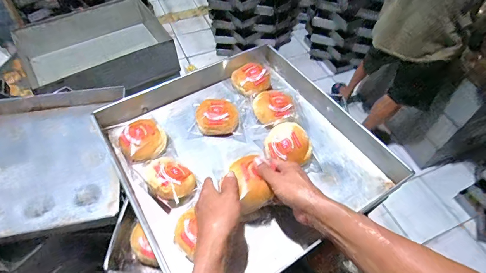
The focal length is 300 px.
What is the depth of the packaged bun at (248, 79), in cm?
72.9
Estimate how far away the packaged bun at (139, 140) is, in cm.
61.1
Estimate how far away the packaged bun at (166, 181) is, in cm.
56.2
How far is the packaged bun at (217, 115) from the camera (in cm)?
65.9
